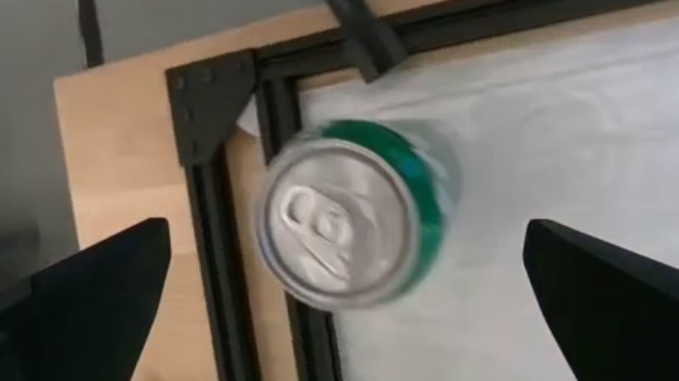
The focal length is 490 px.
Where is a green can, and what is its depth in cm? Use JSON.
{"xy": [349, 218], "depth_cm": 14.0}
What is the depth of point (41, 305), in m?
0.067
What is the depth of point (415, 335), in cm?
26.3
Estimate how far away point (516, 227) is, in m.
0.238
